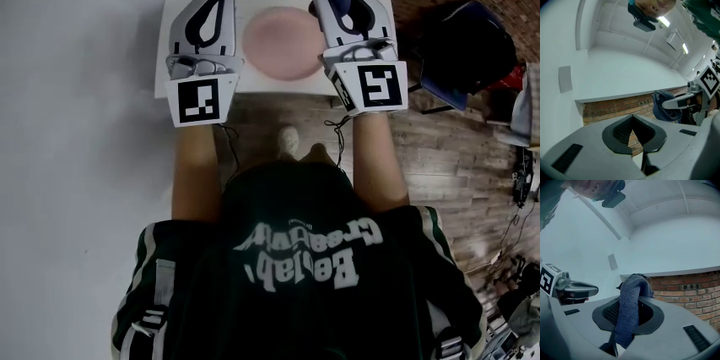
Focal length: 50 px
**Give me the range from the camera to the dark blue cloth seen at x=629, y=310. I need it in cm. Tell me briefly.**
That's 6.9 cm.

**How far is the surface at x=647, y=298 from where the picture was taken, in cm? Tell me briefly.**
8.7 cm.

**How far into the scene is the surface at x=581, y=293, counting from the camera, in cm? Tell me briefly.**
Roughly 11.1 cm.

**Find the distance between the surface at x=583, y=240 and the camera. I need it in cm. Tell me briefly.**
That's 49.4 cm.

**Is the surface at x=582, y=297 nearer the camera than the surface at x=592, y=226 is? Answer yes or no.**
Yes

